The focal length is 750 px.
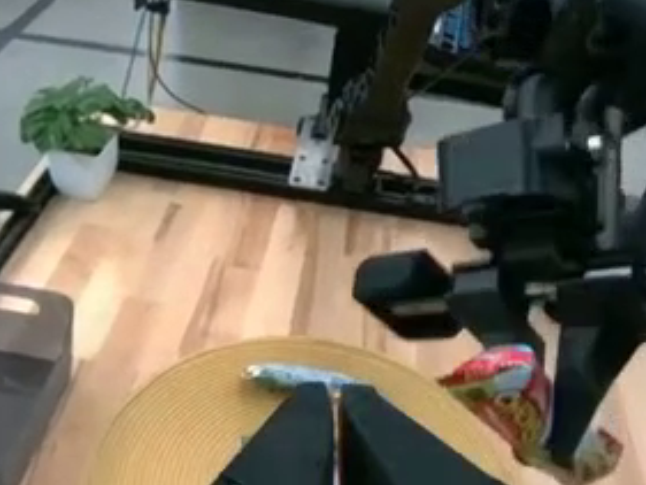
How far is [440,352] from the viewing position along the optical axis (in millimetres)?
700

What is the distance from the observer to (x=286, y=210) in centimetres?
83.0

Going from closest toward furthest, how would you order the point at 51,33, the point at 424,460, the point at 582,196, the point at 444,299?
1. the point at 424,460
2. the point at 582,196
3. the point at 444,299
4. the point at 51,33

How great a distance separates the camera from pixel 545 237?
0.315 m

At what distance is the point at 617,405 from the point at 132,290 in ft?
1.516

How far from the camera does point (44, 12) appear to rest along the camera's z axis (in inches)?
110.59

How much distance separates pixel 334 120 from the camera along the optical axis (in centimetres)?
92.6

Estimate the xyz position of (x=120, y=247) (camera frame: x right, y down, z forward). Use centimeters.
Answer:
(-21.0, 0.5, 75.8)

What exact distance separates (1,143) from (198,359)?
1794 mm

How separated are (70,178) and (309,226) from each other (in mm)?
272

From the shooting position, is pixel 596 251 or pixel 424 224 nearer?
pixel 596 251

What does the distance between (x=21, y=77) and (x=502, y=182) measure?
247.8 centimetres

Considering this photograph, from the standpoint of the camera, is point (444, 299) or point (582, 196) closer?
point (582, 196)

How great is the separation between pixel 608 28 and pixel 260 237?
0.522 meters

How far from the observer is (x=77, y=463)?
1.864 ft

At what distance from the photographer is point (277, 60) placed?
2680 millimetres

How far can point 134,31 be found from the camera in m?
2.766

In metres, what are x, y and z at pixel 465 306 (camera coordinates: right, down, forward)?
(0.064, 0.030, 0.342)

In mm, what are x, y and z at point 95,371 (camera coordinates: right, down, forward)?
(-201, 113, 636)

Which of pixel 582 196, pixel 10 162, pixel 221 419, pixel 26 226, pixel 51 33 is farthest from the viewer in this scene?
pixel 51 33

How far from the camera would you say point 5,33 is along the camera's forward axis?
2668 mm

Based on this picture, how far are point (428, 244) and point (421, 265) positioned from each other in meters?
0.473

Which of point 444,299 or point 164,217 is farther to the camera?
point 164,217
